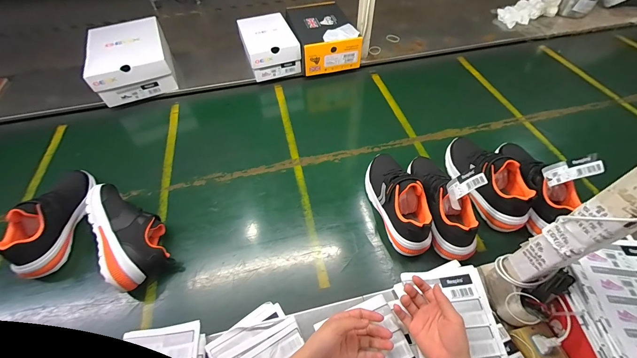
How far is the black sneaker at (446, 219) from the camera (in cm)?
60.5
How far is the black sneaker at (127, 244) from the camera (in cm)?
58.2
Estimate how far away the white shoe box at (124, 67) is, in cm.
93.8
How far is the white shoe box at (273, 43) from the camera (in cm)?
97.9
